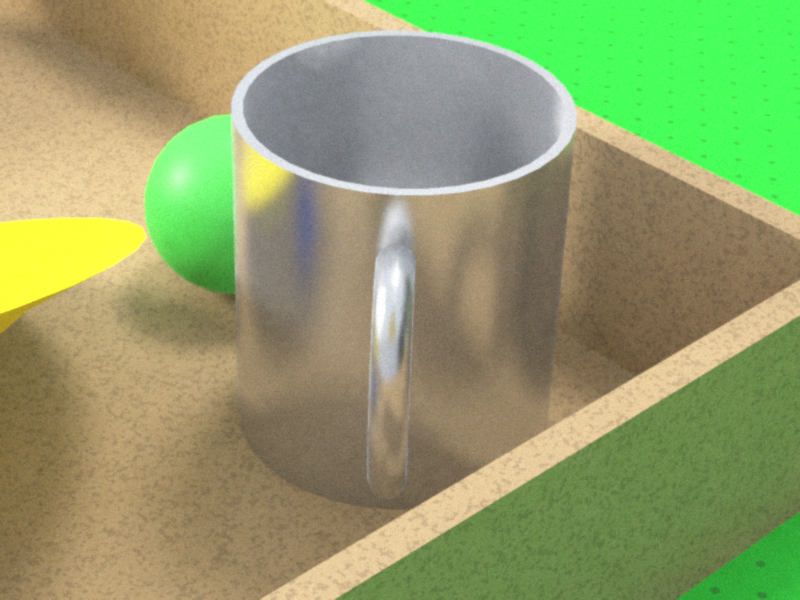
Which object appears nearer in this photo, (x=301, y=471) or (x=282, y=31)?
(x=301, y=471)

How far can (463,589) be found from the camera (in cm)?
40.8

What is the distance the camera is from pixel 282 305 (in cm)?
48.4

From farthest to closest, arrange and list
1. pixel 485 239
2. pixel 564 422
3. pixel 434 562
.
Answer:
pixel 485 239
pixel 564 422
pixel 434 562

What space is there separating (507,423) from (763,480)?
70 millimetres

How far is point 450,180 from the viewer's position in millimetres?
548

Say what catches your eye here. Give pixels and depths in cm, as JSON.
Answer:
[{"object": "mug", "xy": [393, 253], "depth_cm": 45.3}]

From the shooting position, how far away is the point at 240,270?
50.0 cm

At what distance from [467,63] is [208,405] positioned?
0.125m

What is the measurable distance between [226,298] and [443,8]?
0.238 metres

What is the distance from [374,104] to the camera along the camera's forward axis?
536 mm

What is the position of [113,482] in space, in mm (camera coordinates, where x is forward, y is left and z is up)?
(513, 79, -51)

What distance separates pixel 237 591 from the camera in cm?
47.9

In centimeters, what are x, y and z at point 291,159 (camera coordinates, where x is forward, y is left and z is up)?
(53.1, 3.1, 4.0)

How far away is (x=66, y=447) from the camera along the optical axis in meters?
0.525

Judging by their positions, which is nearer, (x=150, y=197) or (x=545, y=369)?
(x=545, y=369)

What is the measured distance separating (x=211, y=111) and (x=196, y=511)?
21.9 centimetres

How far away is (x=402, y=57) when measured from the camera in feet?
1.732
